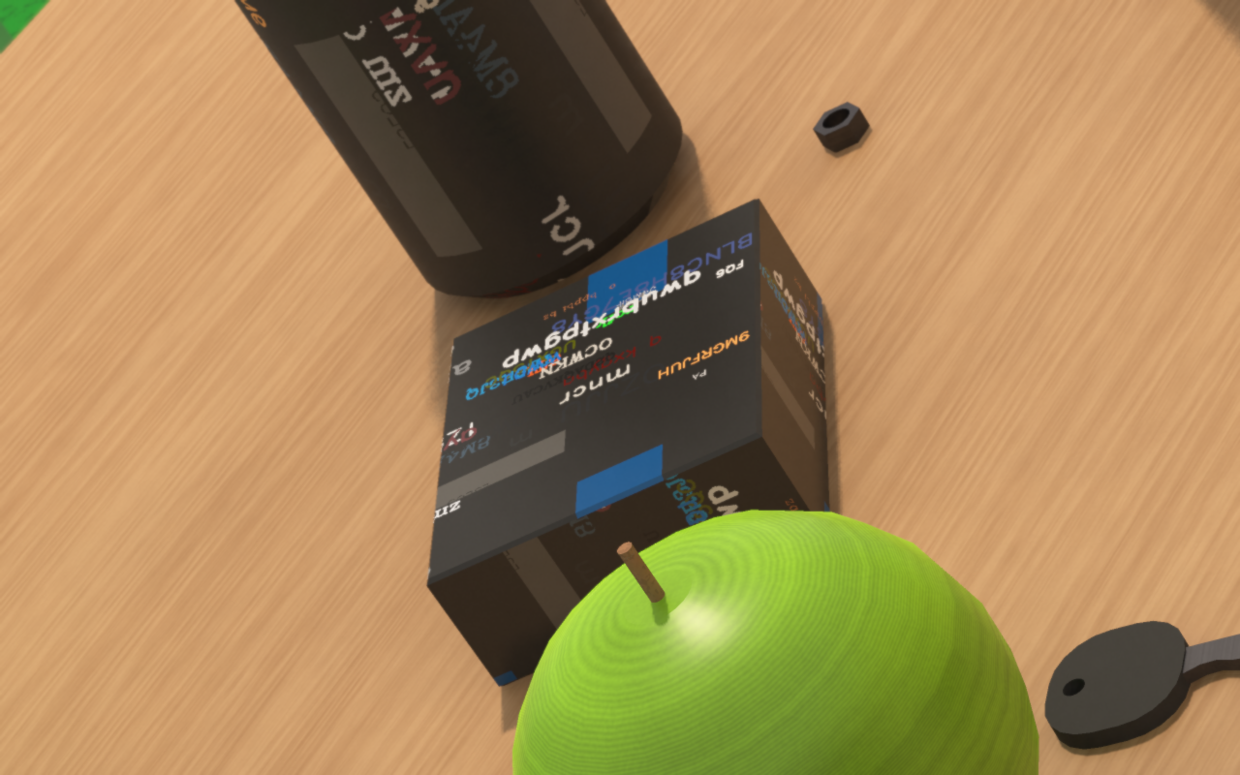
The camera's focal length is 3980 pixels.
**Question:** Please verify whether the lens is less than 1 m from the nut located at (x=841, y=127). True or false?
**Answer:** True

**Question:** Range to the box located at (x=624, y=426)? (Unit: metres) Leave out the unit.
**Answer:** 0.736

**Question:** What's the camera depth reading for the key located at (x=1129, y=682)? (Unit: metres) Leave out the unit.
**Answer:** 0.642

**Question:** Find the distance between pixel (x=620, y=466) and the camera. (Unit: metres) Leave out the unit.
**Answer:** 0.726

